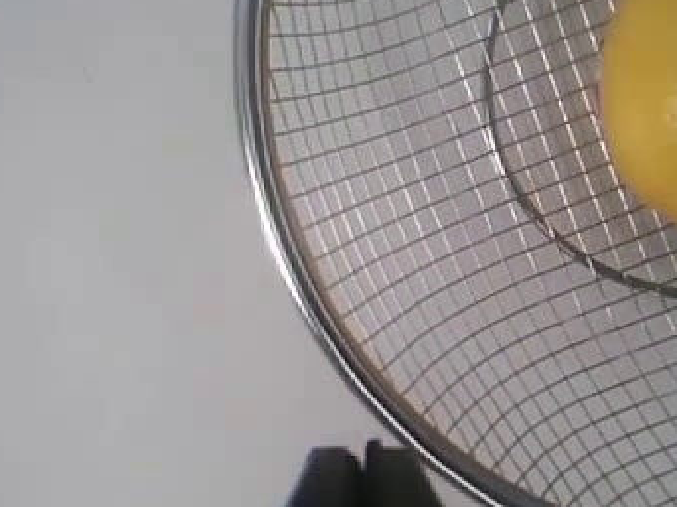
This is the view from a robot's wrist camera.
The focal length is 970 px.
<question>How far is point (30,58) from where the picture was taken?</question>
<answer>0.247 metres.</answer>
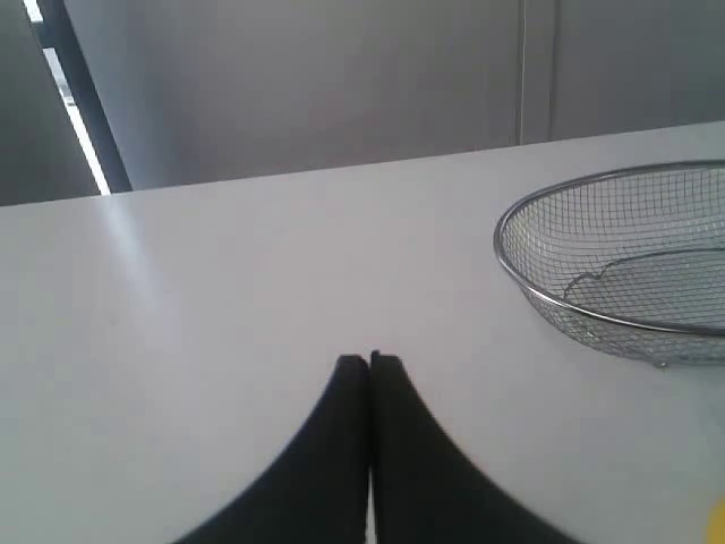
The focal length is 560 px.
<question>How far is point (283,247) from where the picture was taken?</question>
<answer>0.582 metres.</answer>
